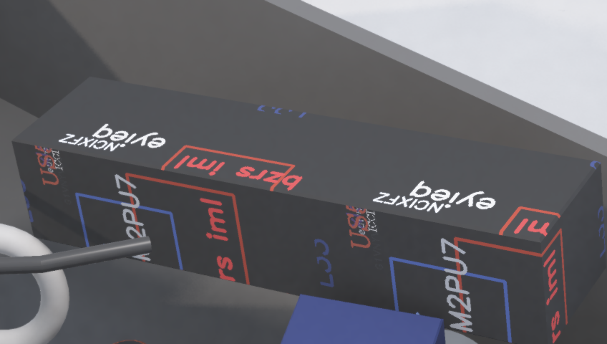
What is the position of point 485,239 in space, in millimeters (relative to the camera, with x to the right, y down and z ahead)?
(53, 19, 549)

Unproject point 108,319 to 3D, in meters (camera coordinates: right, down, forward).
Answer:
(-0.075, 0.057, 0.722)

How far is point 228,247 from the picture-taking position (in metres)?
0.604

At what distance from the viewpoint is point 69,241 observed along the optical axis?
2.105 feet

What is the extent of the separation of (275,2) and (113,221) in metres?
0.109

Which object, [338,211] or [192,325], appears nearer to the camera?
[338,211]

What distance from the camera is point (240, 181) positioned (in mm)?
588

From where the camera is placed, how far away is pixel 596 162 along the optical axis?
0.571 meters

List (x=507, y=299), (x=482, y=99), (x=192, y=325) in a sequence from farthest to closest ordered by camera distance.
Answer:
1. (x=192, y=325)
2. (x=482, y=99)
3. (x=507, y=299)

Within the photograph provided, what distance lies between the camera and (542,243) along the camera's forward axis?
541 millimetres

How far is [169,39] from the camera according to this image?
727 mm

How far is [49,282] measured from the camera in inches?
25.72

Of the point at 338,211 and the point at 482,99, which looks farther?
the point at 482,99

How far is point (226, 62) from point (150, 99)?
77 millimetres

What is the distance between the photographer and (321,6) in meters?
0.880

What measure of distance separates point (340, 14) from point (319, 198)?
312 millimetres

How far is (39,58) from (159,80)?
0.224ft

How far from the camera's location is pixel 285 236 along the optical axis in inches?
23.19

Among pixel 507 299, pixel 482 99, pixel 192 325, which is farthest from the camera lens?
pixel 192 325

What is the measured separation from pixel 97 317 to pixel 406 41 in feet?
0.719

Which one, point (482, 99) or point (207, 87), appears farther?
point (207, 87)

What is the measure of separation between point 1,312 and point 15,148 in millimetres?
113

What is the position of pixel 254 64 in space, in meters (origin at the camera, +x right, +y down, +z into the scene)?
(-0.018, -0.040, 0.704)
